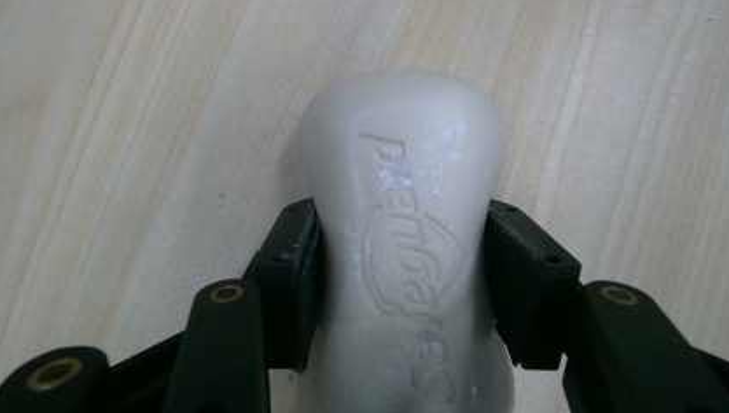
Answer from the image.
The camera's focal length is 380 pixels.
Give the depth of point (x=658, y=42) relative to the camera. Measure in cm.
Approximately 11.8 centimetres.
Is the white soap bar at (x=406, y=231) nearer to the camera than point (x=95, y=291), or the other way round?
The white soap bar at (x=406, y=231).
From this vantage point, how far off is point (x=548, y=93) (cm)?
Approximately 11.7 centimetres.
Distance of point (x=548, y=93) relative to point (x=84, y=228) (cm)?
Approximately 14.9 centimetres.
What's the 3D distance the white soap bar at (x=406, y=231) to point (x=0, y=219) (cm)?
Approximately 12.7 centimetres.
